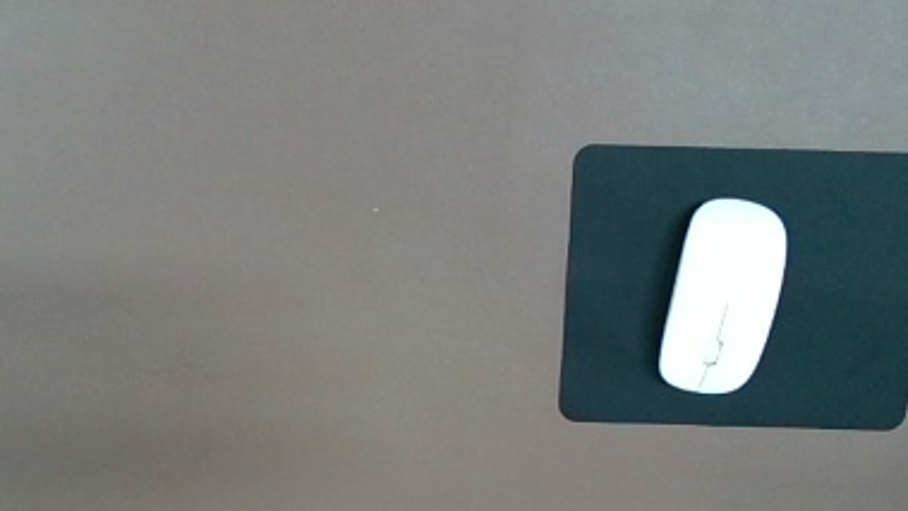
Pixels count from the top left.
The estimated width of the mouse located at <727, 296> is 5.8 centimeters.
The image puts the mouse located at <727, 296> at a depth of 52.3 centimeters.
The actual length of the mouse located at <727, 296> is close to 11.0 centimeters.
